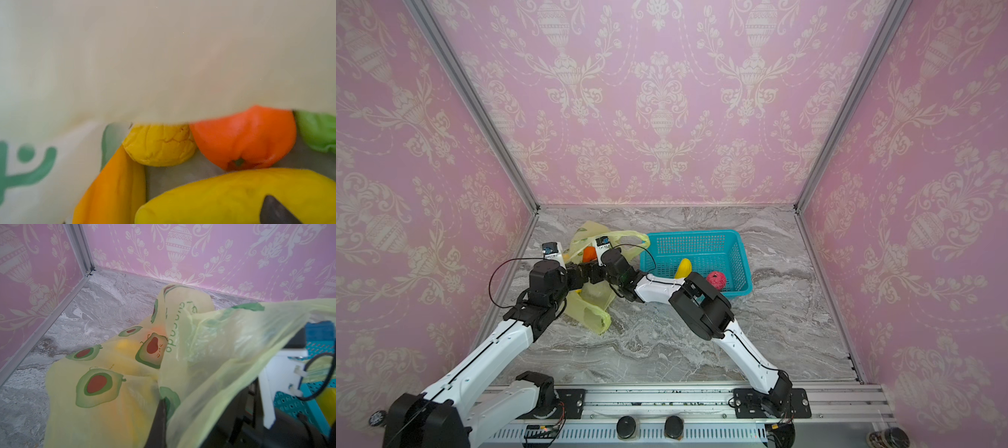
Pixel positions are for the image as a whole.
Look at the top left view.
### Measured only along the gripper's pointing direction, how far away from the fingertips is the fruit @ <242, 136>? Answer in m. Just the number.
0.039

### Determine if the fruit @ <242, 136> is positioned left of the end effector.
nope

